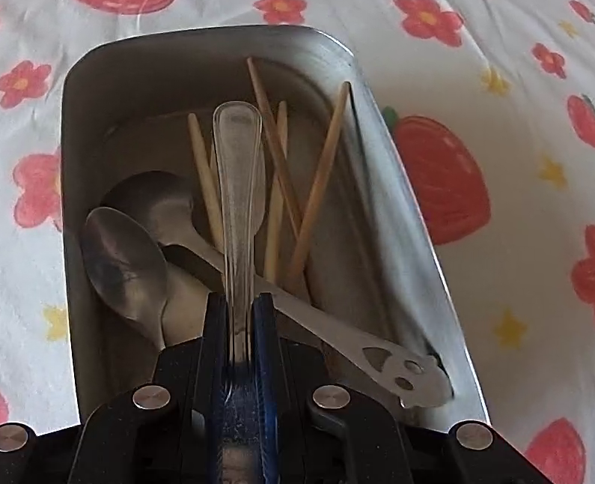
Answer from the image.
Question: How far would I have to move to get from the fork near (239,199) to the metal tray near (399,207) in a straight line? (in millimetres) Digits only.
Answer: 65

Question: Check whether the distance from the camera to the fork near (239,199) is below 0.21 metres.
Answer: yep

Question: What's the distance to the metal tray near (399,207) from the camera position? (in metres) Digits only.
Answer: 0.170

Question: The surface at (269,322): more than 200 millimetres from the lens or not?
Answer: nope

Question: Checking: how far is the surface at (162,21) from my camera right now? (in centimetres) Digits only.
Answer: 24.5

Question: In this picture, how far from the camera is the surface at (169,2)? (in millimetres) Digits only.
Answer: 253

